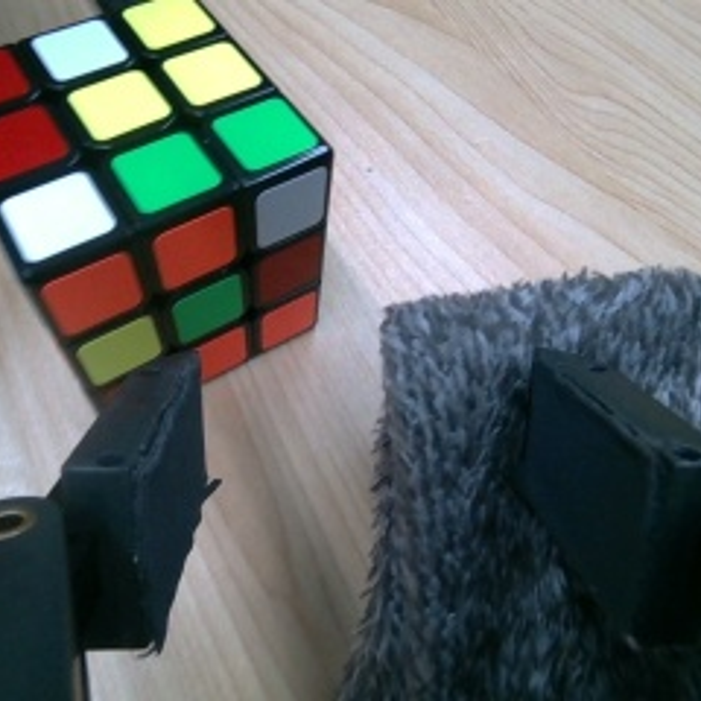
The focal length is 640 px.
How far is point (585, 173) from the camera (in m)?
0.19
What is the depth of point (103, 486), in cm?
6.5
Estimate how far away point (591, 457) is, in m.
0.08
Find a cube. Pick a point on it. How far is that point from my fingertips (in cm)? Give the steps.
Where the fingertips would meet: pixel (361, 387), depth ≈ 11.2 cm
Cube: pixel (132, 188), depth ≈ 10.4 cm
Ahead = object depth - fingertip depth = 10.4 - 11.2 = -0.8 cm
Right of the fingertips ≈ -3.8 cm
Down from the fingertips ≈ -3.3 cm
Total distance = √(ahead² + right² + down²) = √((-0.8)² + (-3.8)² + (-3.3)²) = 5.1 cm
